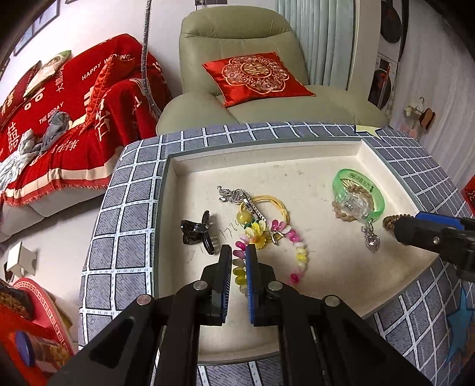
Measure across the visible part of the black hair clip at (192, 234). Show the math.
Actual span ≈ 2.3 cm
Endpoints: (182, 236), (209, 232)
Apparent span = sqrt((209 - 182)^2 + (236 - 232)^2) = 27 px
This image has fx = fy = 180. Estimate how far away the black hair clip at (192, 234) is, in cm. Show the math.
Distance from the camera = focal length * actual span / apparent span = 180 * 2.3 / 27 = 15.3 cm
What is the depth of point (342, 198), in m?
0.172
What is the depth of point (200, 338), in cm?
11.2
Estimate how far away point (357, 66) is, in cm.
72.6
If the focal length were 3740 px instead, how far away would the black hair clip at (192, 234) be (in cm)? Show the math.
Distance from the camera = focal length * actual span / apparent span = 3740 * 2.3 / 27 = 318.6 cm
